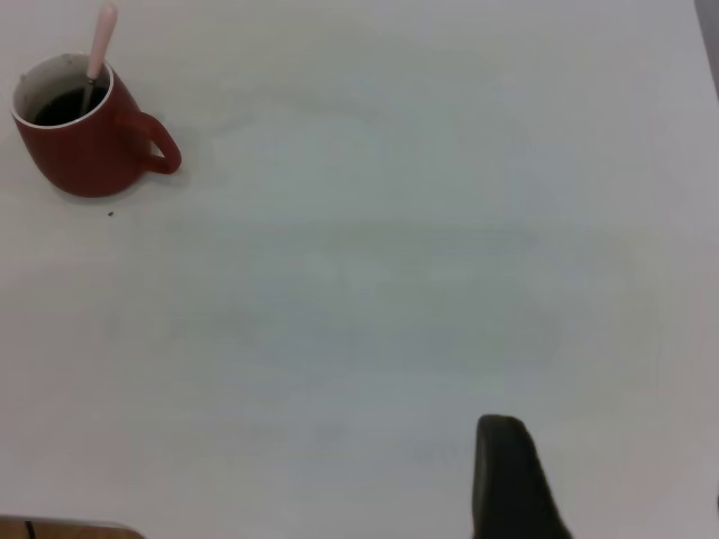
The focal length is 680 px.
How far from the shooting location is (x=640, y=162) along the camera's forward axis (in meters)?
0.59

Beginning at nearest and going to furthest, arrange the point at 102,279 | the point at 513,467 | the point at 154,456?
the point at 513,467 < the point at 154,456 < the point at 102,279

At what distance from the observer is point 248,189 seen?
583 millimetres

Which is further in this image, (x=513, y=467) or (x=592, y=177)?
(x=592, y=177)

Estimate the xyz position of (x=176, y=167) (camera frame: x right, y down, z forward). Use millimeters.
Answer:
(-149, -91, 579)

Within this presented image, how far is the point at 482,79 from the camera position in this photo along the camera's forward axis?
2.108 feet

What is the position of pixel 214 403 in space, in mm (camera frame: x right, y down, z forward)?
(-100, 92, 490)

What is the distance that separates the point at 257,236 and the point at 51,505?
24.4cm

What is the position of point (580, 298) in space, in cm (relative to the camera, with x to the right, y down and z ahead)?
(17.4, 1.8, 52.8)

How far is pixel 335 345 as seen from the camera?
0.51 meters

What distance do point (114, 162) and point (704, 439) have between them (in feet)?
1.59

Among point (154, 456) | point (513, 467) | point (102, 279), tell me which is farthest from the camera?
point (102, 279)

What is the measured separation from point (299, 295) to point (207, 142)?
17.8cm

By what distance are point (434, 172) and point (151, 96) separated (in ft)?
0.89

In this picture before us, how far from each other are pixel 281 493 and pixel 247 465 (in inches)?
1.20

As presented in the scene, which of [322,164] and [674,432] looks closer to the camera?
[674,432]

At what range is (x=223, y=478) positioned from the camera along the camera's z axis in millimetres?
463

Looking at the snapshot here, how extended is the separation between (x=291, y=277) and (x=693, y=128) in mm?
380

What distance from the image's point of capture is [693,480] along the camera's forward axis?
0.46 metres

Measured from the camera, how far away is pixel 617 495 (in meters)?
0.46

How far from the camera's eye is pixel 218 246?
21.85 inches

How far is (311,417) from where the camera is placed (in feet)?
1.59
